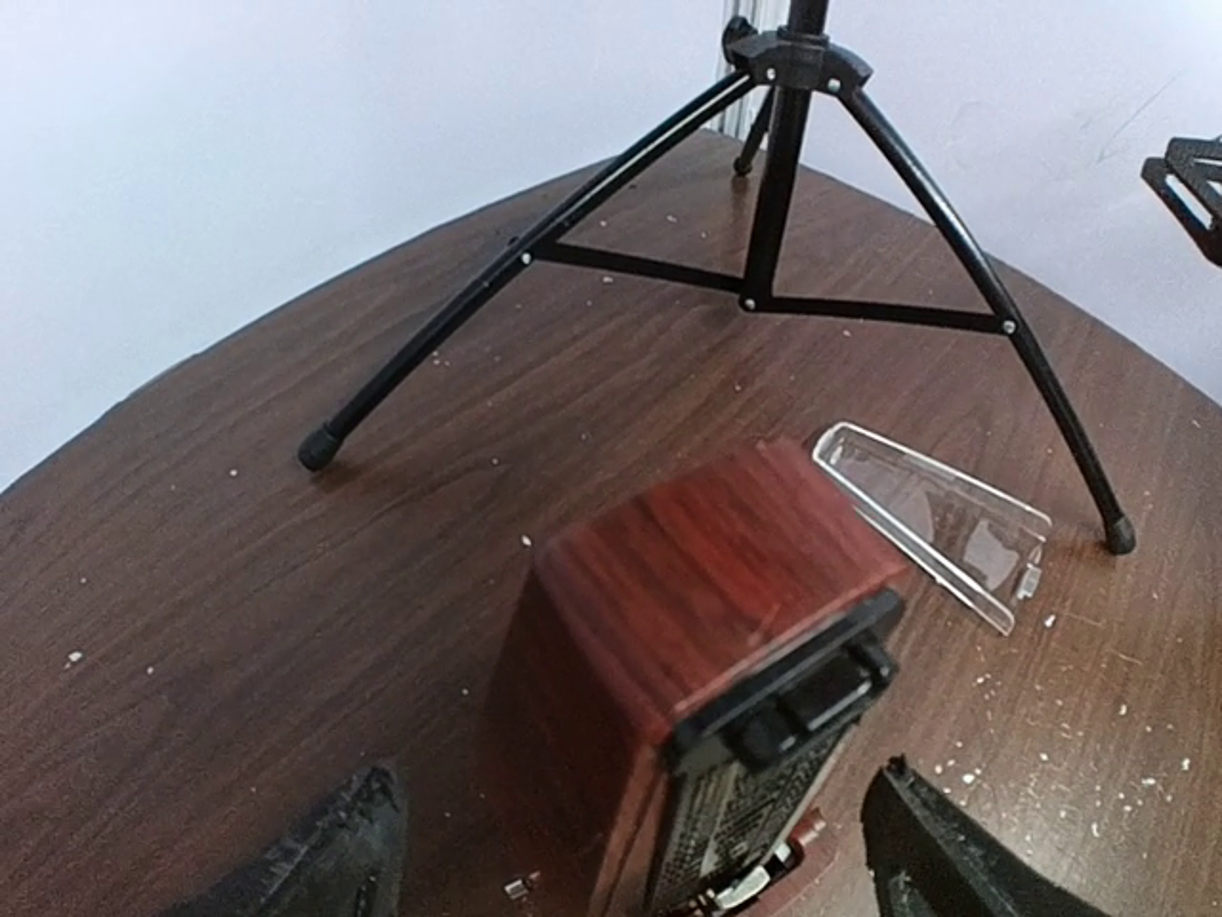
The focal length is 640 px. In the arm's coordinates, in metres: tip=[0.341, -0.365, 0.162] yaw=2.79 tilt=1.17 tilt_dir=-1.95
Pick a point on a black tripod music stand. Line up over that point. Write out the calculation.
Black tripod music stand: pixel (791, 58)
Going straight down, the gripper lands at: (634, 805)
Offset right in the picture ≈ 0.072 m
Offset up in the picture ≈ 0.292 m
Picture right, in the arm's axes = (cos(yaw), sin(yaw)) = (cos(2.79), sin(2.79)) = (-0.939, 0.344)
Picture up, in the arm's axes = (-sin(yaw), cos(yaw)) = (-0.344, -0.939)
Move = offset right · picture right + offset up · picture up = 0.072 · (-0.939, 0.344) + 0.292 · (-0.344, -0.939) = (-0.168, -0.249) m
Target = tip + move = (0.341, -0.365) + (-0.168, -0.249) = (0.173, -0.614) m
Length of the move = √((-0.168)² + (-0.249)²) = 0.300 m
Lined up already (within 0.02 m)? 0.300 ≥ 0.02, so no
